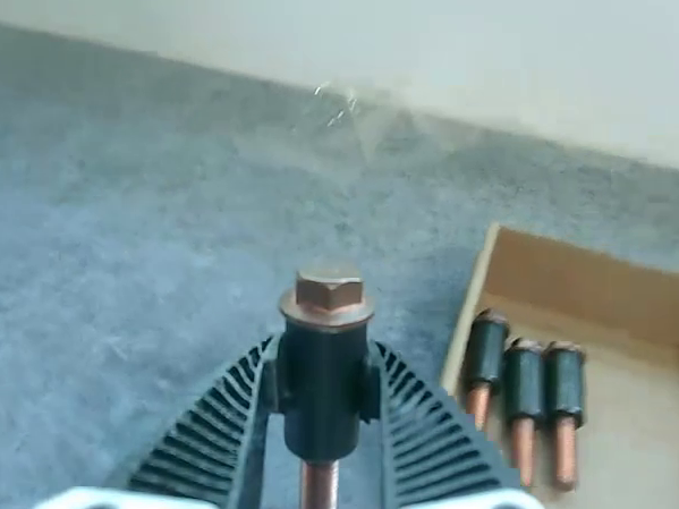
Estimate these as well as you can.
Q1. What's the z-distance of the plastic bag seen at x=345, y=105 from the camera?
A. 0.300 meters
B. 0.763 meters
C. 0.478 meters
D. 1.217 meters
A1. C

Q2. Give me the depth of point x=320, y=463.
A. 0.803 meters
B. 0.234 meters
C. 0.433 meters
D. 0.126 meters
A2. D

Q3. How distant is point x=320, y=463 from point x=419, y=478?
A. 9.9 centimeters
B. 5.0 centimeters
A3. B

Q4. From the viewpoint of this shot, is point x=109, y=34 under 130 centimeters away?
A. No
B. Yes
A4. B

